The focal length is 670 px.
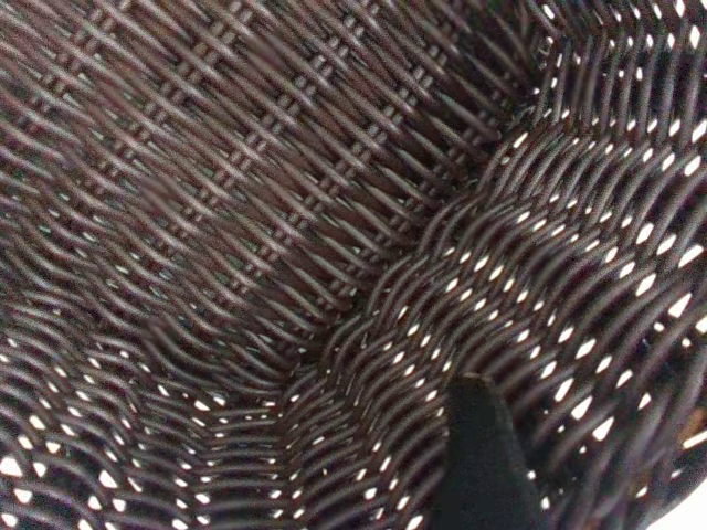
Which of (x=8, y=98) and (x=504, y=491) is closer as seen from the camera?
(x=504, y=491)

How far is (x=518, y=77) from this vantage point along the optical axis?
202mm

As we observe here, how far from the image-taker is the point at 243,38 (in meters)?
0.20

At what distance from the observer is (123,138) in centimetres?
20.0

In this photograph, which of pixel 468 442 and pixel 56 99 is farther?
pixel 56 99

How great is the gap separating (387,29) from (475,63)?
0.092 feet

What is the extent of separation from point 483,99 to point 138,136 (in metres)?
0.10

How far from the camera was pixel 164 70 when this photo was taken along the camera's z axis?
19.6 cm

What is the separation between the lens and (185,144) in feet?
0.66

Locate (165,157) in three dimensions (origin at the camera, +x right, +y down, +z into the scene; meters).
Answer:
(-0.058, -0.035, 0.202)

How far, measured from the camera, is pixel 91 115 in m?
0.20

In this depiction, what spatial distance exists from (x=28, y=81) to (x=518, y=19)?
5.52 inches

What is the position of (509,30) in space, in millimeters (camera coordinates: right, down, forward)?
(43, -71, 198)

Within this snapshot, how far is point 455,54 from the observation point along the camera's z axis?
0.663ft

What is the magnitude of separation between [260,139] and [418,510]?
11.9cm

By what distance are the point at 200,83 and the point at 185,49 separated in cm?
1.0

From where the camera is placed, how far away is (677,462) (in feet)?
0.36

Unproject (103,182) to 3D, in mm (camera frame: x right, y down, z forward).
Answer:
(-76, -27, 202)

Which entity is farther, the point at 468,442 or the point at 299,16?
the point at 299,16

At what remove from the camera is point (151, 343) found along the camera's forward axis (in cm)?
21.3

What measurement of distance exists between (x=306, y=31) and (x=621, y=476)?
0.482ft
